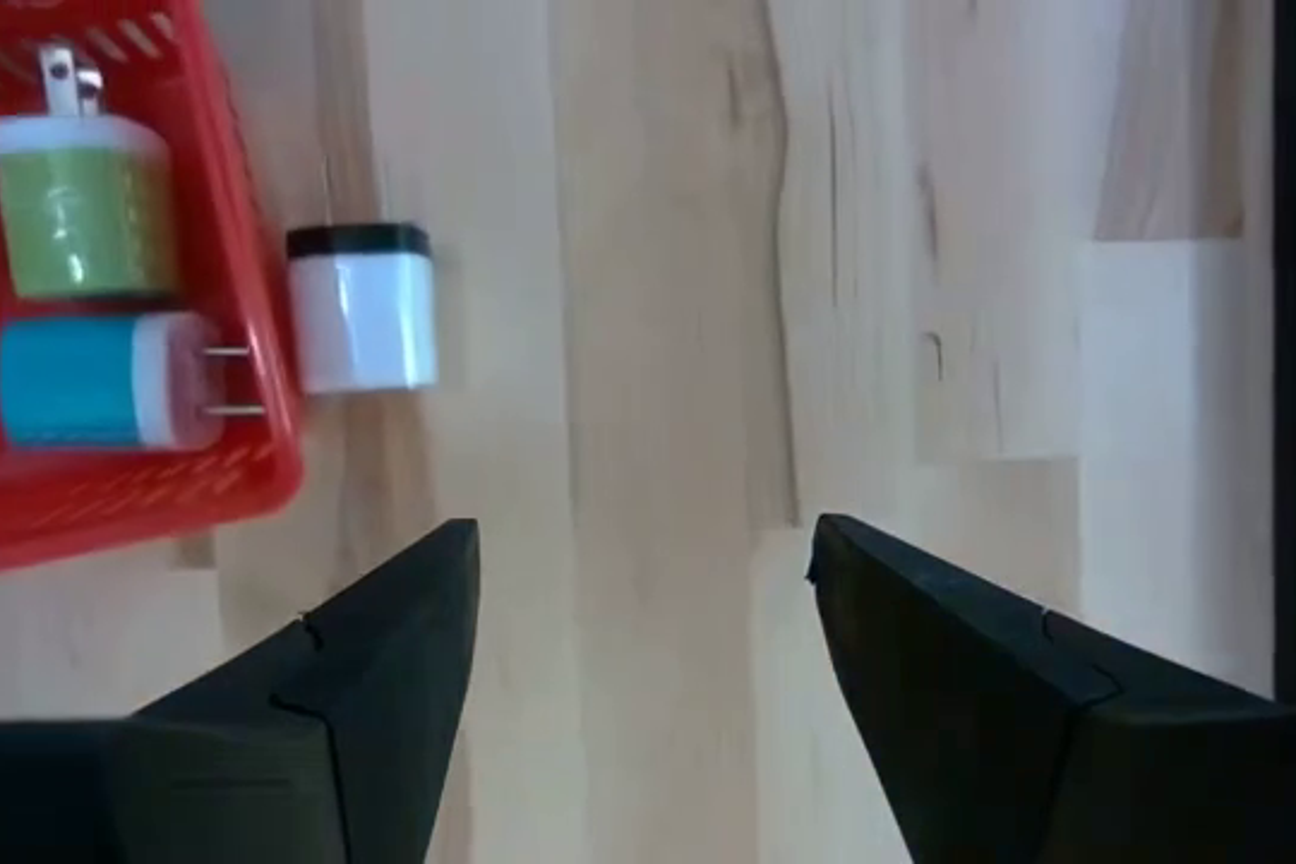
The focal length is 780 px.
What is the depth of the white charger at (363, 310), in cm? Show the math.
True span ≈ 3.5 cm
Endpoints: (357, 224), (369, 390)
Apparent span = √((369 - 357)² + (390 - 224)²) = 166 px
Depth = focal length × true span / apparent span = 780 × 3.5 / 166 = 16.4 cm
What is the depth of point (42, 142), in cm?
15.4
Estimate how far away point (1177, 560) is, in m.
0.207
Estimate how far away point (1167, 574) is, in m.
0.207
